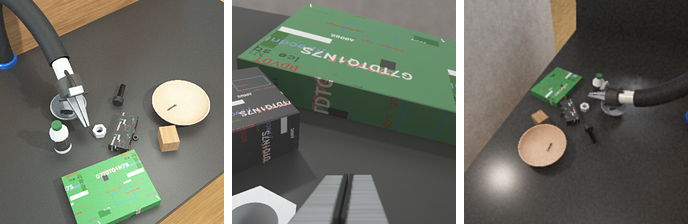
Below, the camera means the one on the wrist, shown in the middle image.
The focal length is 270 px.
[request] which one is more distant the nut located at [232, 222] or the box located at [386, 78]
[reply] The box
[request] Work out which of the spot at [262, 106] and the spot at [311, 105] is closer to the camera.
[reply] The spot at [262, 106]
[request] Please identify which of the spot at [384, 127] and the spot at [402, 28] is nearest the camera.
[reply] The spot at [384, 127]
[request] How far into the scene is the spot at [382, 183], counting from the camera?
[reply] About 7.1 inches
